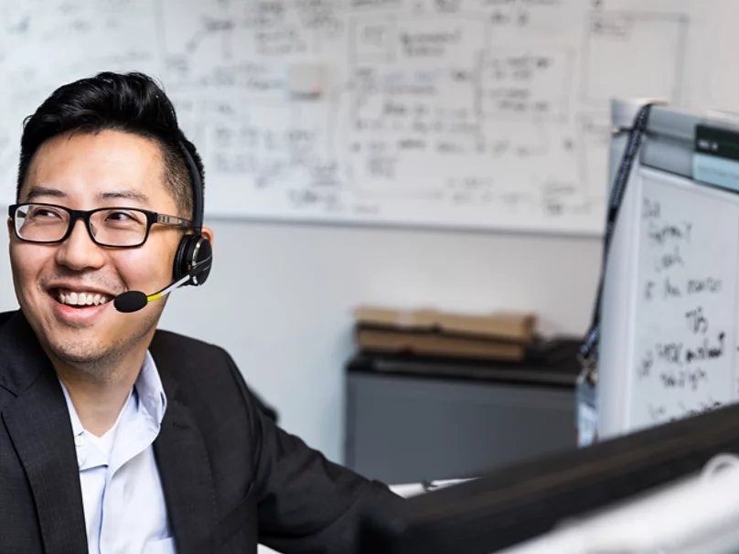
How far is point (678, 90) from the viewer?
3.32 metres

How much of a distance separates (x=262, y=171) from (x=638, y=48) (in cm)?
126

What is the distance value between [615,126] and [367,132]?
5.99 feet

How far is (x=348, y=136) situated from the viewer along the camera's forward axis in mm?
3518

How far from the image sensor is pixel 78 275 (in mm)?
1201

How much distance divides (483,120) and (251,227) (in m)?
0.85

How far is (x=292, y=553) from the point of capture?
141 centimetres

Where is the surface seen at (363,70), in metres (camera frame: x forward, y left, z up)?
(3.47, 0.02, 0.67)

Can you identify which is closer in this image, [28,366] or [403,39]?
[28,366]

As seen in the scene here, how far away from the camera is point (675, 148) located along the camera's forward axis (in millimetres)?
1590

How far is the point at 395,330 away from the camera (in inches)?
135

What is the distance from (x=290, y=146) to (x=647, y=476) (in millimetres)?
3121

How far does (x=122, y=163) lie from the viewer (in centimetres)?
124

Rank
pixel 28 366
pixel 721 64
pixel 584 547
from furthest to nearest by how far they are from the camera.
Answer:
pixel 721 64, pixel 28 366, pixel 584 547

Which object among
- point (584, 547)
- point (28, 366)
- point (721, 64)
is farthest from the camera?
point (721, 64)

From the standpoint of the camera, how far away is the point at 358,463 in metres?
3.43

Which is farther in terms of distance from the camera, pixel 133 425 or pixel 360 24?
pixel 360 24

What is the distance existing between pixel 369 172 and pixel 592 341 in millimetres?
1690

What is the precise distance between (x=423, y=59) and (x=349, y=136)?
34cm

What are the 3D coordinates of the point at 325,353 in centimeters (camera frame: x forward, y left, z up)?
(366, 15, -26)

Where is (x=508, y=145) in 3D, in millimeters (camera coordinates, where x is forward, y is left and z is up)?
(3448, -447, 421)

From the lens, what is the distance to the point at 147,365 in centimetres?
137

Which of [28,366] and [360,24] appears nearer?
[28,366]
